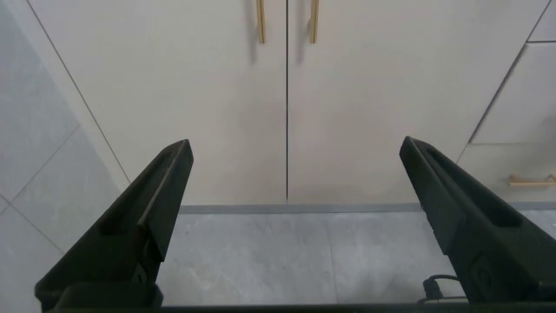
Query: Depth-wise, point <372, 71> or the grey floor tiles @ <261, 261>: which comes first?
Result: Pretty sure it's point <372, 71>.
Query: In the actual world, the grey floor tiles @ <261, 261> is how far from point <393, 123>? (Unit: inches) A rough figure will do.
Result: It's about 19in.
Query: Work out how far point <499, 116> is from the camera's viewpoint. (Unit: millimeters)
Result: 555mm.
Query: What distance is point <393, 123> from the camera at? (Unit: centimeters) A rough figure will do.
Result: Depth: 58cm.
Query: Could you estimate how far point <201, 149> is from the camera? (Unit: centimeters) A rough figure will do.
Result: Looks like 62cm.
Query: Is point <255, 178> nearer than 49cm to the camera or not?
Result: no
